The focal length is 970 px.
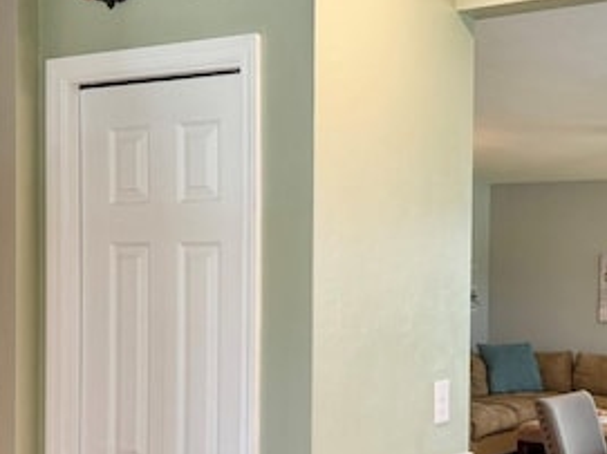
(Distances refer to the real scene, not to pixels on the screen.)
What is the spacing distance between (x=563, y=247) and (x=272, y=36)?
6.99 meters

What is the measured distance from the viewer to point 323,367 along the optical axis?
7.45ft

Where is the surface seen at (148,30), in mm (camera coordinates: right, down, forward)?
(-384, -495, 2582)

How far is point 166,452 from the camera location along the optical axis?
2.47m

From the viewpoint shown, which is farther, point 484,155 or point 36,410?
point 484,155

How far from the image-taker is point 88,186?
2.67 metres

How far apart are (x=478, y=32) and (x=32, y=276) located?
2.13m

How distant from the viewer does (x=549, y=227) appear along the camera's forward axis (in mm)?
8962

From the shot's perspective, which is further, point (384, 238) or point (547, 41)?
point (547, 41)

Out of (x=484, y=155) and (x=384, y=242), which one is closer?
(x=384, y=242)

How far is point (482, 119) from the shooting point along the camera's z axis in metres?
5.87

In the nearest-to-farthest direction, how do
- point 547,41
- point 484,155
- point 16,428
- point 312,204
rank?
point 312,204, point 16,428, point 547,41, point 484,155

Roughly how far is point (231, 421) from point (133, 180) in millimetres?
680

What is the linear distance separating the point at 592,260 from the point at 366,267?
22.1ft

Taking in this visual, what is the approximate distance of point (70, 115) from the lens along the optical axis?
2.70m

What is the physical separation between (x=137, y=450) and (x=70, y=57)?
3.47ft

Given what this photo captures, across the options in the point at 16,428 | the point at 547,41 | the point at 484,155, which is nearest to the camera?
the point at 16,428

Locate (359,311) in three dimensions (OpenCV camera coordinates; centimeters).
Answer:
(14, 21, 240)

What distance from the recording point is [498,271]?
9265 millimetres

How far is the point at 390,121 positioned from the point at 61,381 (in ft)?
3.65

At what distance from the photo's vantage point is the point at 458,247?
2806 mm

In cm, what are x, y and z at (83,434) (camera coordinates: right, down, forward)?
(-58, 56, 263)

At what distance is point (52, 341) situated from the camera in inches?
105
